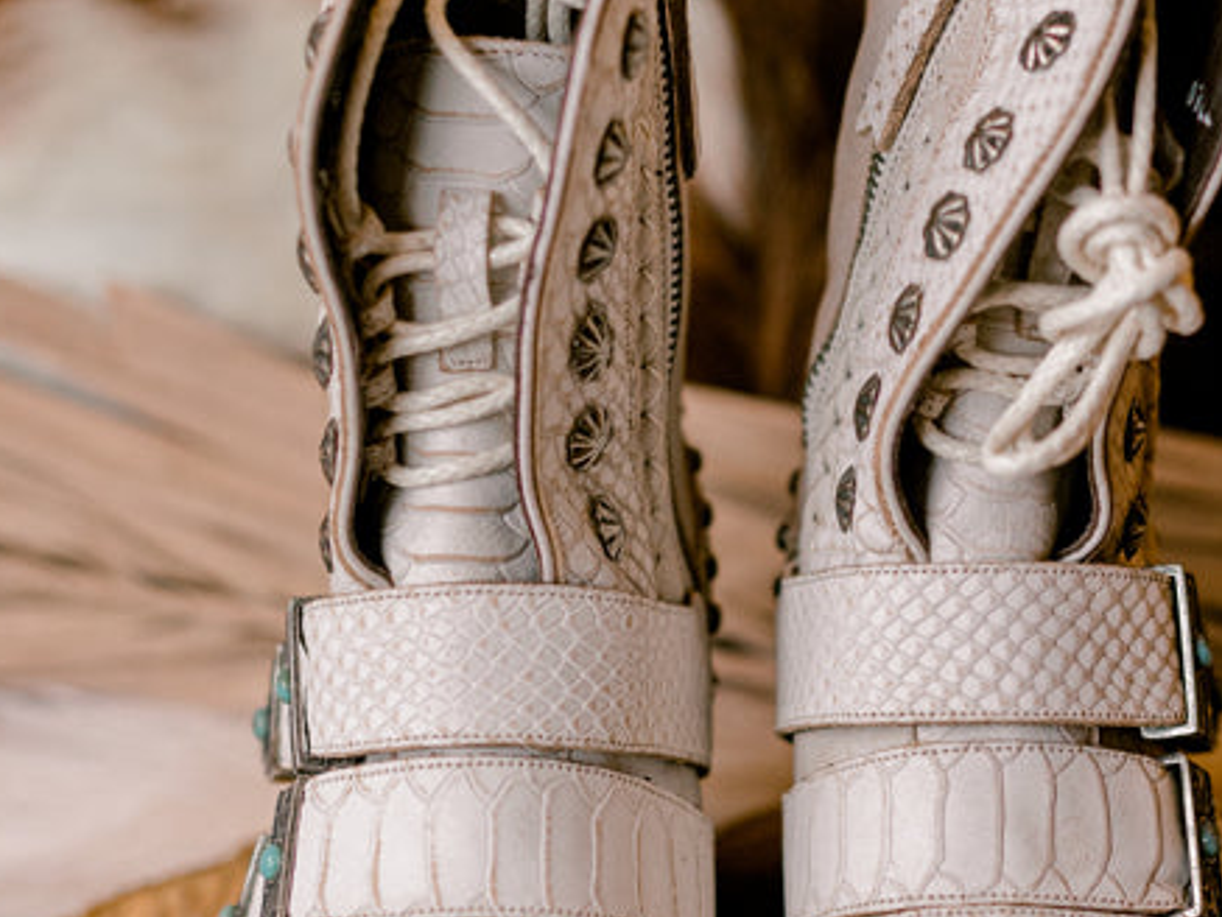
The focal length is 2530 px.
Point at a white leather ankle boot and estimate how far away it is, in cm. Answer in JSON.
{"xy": [1027, 622], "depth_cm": 43.0}
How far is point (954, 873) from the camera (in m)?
0.420
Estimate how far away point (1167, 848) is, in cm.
42.8
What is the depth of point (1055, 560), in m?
0.440
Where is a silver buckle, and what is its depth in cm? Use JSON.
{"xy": [1189, 669], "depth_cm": 44.0}
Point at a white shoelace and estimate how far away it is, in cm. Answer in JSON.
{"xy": [510, 227], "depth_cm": 44.5}
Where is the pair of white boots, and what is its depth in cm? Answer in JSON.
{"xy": [913, 644], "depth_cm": 43.2}
